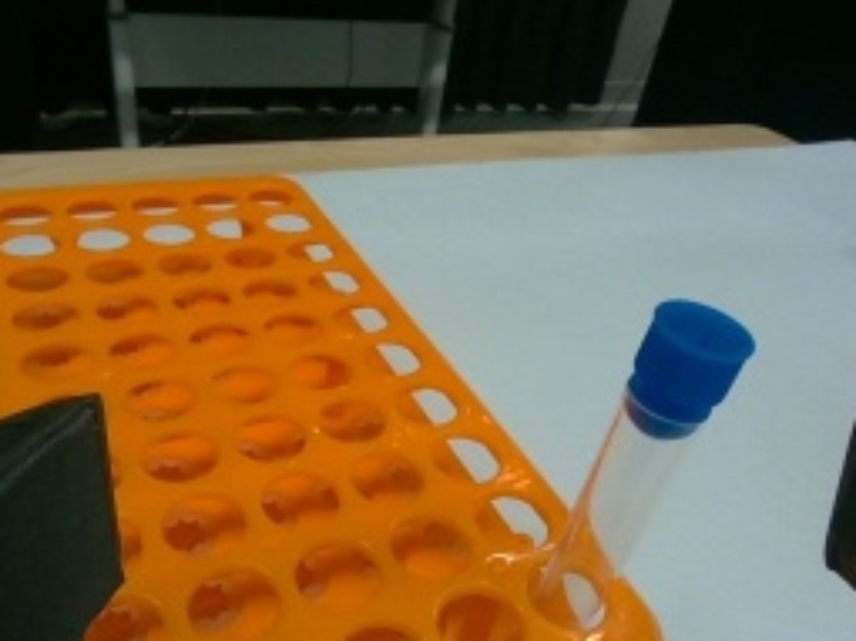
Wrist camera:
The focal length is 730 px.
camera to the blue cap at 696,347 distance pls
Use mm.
112 millimetres
